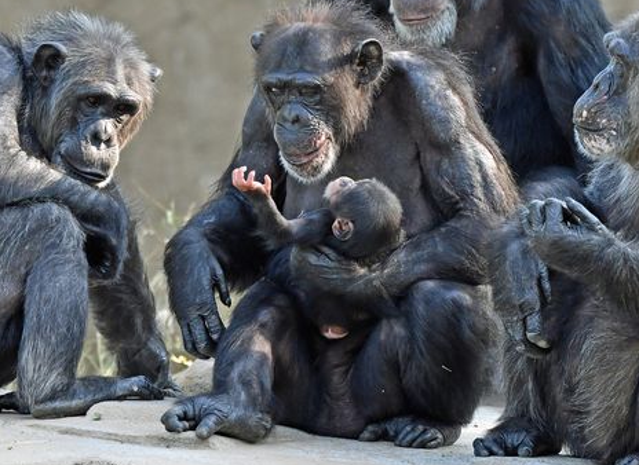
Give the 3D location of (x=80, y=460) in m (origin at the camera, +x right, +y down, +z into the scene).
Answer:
(-0.73, 0.70, 11.31)

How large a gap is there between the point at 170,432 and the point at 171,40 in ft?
38.4

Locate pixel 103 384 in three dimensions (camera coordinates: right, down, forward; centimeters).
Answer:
(-80, 56, 1365)

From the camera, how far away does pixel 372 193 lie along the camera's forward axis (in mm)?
13038

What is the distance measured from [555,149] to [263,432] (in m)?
3.70

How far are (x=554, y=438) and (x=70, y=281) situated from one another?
5.94 ft

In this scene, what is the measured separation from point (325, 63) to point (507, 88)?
2.88 meters

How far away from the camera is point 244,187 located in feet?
41.9

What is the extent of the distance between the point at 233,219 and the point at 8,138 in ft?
4.07

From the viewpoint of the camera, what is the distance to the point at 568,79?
15701 mm

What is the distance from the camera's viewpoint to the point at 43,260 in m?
13.2

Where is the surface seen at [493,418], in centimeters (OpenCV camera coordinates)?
(72, 78, 1530)

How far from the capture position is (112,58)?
1393cm

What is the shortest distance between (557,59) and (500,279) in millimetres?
3623

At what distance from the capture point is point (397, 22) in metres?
15.6

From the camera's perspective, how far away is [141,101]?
14.0m

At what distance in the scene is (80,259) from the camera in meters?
13.3

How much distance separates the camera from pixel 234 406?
12670 mm
